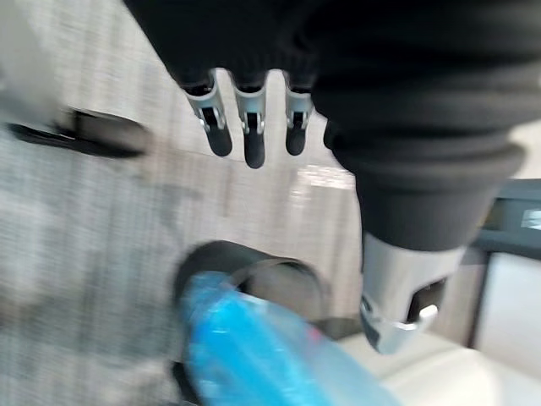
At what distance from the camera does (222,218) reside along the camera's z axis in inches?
21.82

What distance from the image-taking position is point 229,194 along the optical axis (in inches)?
21.87

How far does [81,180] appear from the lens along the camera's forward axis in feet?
1.41

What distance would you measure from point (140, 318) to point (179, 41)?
1.825ft

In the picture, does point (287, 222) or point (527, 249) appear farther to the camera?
point (527, 249)

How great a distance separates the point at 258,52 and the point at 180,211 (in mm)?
482

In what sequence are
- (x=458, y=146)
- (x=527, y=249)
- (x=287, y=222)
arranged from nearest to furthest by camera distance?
(x=458, y=146) → (x=287, y=222) → (x=527, y=249)

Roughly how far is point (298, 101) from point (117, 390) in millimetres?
632

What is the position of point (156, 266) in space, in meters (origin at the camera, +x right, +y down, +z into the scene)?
(-0.239, 0.111, 0.500)

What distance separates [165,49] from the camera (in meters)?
0.07

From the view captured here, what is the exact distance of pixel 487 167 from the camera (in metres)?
0.05

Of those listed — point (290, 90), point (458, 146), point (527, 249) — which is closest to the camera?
point (458, 146)

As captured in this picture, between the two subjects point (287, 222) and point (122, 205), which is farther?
point (287, 222)

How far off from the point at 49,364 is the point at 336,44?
63.6 cm

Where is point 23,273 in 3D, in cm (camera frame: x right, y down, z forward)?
(-41.2, 10.2, 40.7)

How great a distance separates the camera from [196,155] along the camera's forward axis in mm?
511

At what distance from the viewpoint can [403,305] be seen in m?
0.07

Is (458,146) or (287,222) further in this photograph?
(287,222)

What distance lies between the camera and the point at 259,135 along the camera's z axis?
17.4 cm

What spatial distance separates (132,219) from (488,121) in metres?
0.53

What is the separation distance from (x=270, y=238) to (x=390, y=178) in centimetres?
58.4

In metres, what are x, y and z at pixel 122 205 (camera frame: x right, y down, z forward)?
(-0.281, -0.008, 0.461)

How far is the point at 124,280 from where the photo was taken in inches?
18.78
